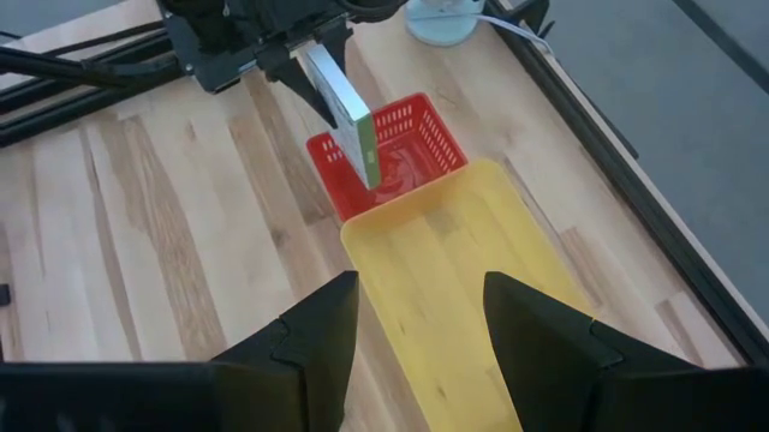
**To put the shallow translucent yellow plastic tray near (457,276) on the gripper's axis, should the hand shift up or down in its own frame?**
down

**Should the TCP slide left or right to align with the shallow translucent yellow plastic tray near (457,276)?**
right

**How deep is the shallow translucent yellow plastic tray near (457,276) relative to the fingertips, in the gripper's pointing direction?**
29.8 cm

